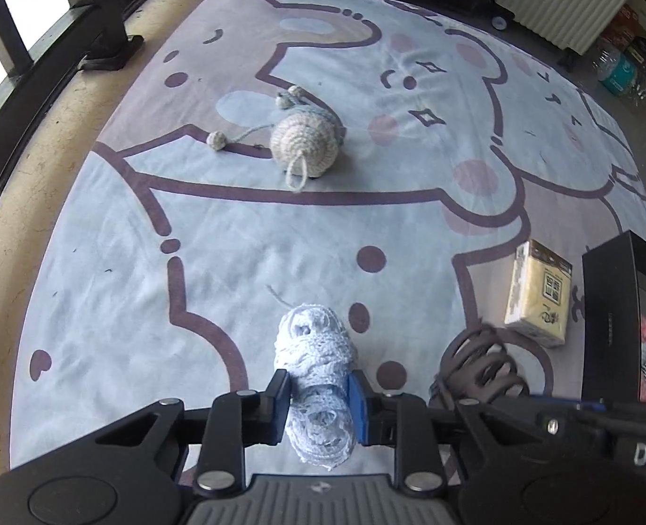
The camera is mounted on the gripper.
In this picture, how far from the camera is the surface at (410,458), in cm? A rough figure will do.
Roughly 7 centimetres from the viewpoint.
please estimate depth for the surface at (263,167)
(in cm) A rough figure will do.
It's about 27 centimetres away.
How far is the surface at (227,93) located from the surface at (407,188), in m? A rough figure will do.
roughly 0.18 metres
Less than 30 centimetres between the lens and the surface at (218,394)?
Yes.
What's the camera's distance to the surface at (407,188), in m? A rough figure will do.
0.29 metres from the camera.
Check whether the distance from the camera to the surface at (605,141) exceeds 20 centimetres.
Yes.
